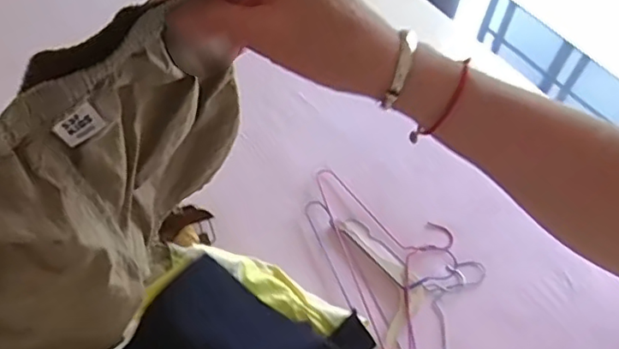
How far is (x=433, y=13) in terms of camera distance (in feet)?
6.996

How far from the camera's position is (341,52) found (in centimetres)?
30.5

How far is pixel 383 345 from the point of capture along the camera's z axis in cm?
93.0

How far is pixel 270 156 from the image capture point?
3.624 ft

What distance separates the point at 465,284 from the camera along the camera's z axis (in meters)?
1.019

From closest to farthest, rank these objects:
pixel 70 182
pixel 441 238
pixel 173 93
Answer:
pixel 70 182, pixel 173 93, pixel 441 238

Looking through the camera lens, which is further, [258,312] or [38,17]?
[38,17]

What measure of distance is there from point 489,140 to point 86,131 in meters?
0.236

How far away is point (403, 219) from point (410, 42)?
77.1 cm

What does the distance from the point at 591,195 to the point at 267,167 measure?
802 millimetres

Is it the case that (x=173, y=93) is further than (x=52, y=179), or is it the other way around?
(x=173, y=93)

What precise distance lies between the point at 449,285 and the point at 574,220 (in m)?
0.695

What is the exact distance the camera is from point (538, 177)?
329 mm

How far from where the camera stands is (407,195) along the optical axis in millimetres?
1071

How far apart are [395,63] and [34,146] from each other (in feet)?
0.678

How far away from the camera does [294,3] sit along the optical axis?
11.74 inches

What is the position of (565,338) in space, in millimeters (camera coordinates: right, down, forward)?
(444, 283, 996)

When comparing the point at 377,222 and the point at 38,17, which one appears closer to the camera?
the point at 377,222

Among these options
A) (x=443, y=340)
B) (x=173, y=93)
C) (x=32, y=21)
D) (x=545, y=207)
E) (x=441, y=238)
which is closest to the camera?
(x=545, y=207)

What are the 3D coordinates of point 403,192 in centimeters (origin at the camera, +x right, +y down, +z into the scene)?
(17.4, 3.3, 107.0)

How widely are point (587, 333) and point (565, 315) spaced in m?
0.045

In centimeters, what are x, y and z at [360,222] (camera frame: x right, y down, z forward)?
(9.5, 8.9, 107.2)

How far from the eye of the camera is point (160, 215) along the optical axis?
0.811m
